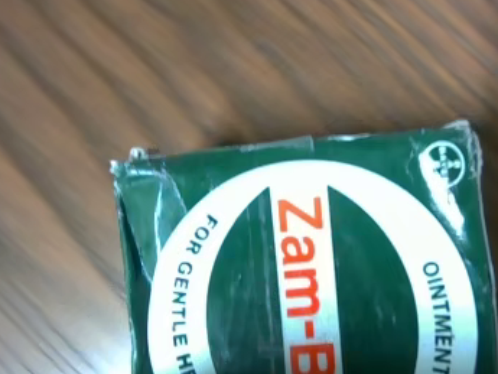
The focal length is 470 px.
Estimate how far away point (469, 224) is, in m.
0.074
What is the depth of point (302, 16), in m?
0.106
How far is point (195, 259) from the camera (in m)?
0.075
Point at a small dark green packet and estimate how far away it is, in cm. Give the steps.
Location: (311, 286)
Edge pixels: (133, 338), (494, 308)
Span in pixels = sqrt((494 - 133)^2 + (338 - 308)^2) = 362 px
Real span ≈ 5.8 cm
Depth = focal length * real span / span in pixels = 470 * 5.8 / 362 = 7.5 cm
